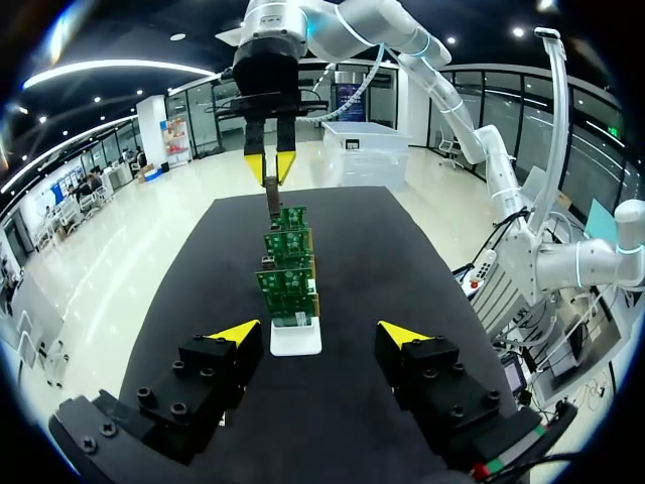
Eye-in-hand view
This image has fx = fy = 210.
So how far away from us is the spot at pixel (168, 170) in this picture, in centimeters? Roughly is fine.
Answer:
436 centimeters.
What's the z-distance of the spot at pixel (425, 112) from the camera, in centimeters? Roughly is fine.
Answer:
416 centimeters.
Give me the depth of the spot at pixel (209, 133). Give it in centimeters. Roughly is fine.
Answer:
442 centimeters.
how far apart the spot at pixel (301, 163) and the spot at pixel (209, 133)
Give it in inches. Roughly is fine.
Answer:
125 inches.
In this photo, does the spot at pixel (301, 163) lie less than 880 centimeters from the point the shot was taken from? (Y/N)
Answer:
Y.
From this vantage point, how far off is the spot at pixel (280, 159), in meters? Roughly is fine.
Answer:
0.22 meters.
